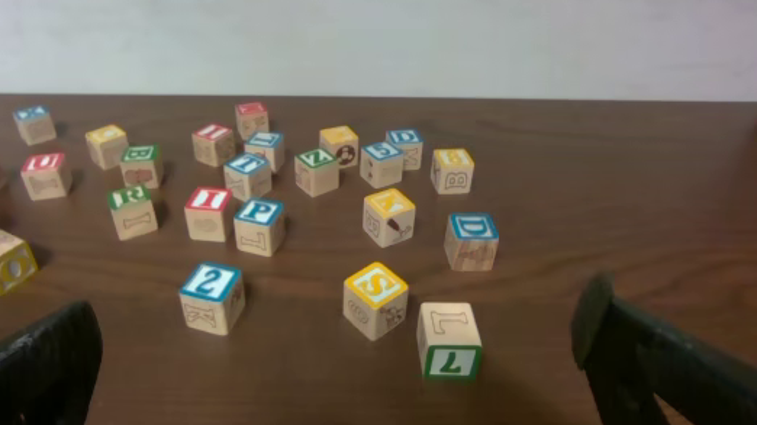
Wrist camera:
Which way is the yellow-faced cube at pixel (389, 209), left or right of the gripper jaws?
Right.

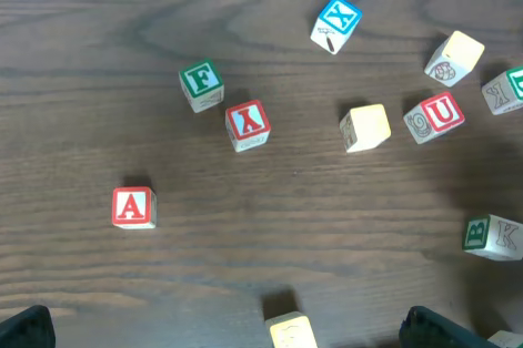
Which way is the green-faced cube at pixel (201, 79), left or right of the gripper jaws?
Left.

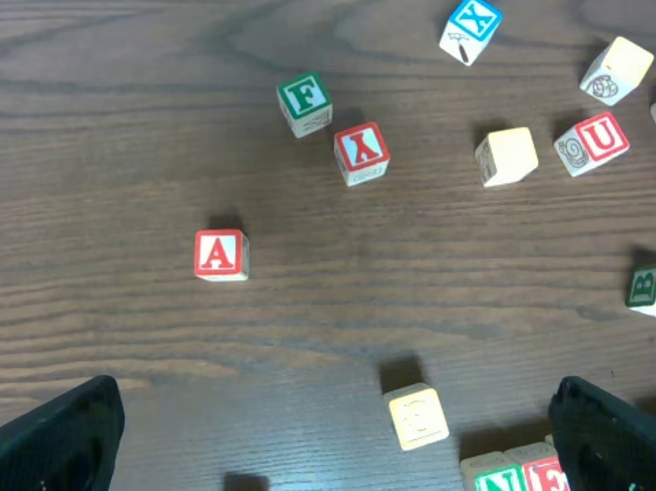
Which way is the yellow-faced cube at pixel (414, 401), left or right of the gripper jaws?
Right.

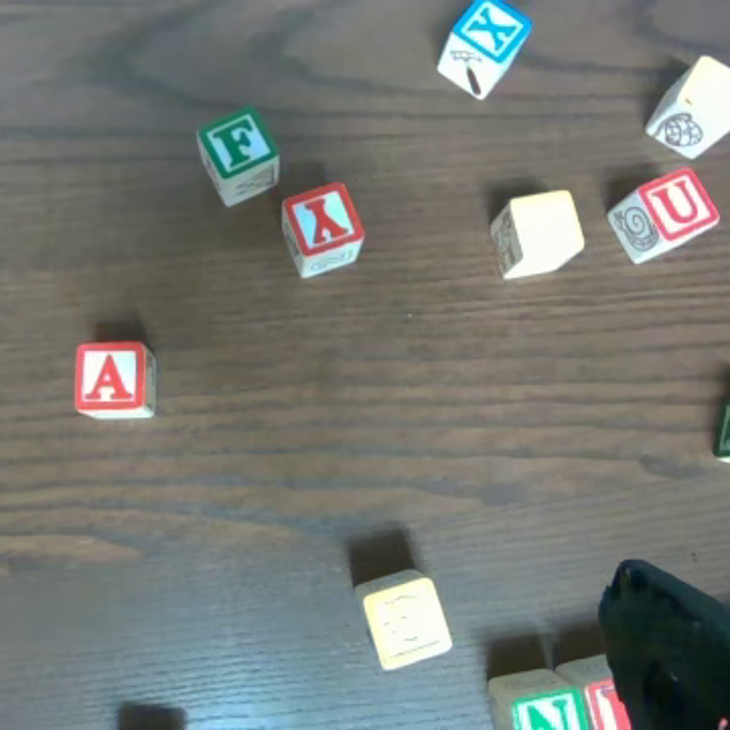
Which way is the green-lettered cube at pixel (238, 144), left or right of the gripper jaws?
Left.

